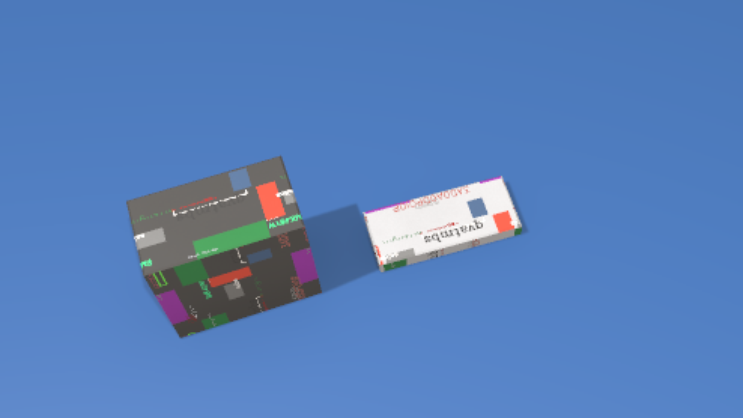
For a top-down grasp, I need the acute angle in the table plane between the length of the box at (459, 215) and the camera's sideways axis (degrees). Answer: 15
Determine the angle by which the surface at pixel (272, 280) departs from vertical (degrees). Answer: 0
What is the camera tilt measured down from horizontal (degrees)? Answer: 59
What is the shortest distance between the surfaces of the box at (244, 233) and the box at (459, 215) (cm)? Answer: 2.6
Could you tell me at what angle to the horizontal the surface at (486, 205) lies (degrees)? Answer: 0
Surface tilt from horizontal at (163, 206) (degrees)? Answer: 0
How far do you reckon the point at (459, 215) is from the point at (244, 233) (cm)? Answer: 10.1
